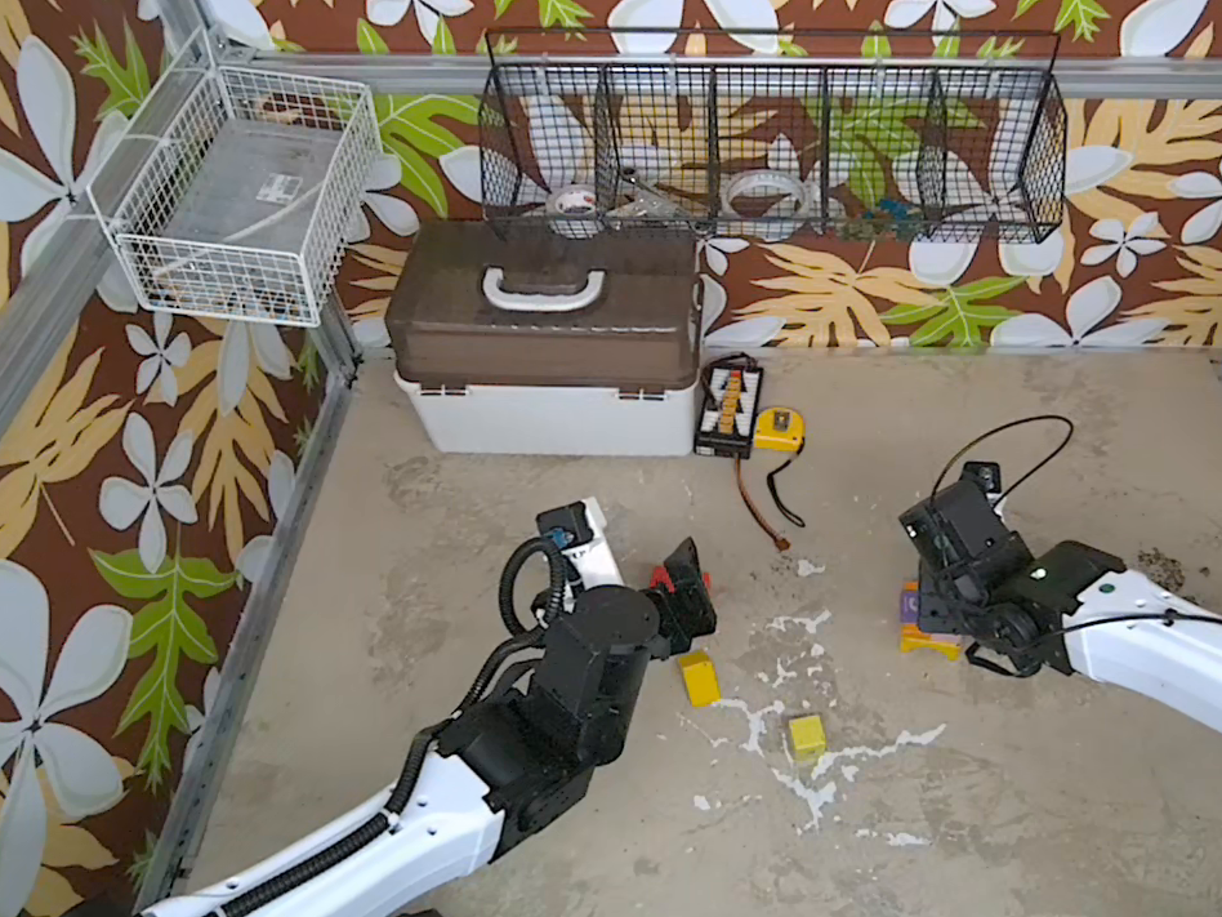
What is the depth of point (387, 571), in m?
1.022
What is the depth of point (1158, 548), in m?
1.048
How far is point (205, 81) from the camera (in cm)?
89.9
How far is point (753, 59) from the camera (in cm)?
93.9
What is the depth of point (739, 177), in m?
0.998
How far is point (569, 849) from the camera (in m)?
0.848
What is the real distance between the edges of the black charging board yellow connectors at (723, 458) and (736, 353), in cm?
15.6
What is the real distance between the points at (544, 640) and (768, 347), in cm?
74.0
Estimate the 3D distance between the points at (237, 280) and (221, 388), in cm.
24.1
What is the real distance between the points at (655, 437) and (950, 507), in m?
0.499
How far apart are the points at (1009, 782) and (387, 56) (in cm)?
93.2
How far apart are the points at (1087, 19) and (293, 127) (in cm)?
79.9
